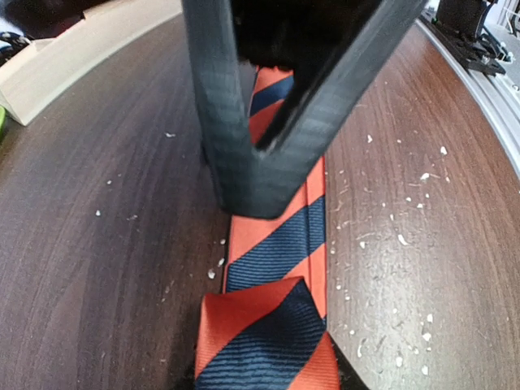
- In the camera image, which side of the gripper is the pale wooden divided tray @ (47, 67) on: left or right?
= left
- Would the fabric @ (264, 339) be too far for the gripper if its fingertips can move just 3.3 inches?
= No
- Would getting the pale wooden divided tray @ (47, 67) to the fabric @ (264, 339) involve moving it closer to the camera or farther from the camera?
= closer
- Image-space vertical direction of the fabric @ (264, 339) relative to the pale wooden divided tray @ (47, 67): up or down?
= down
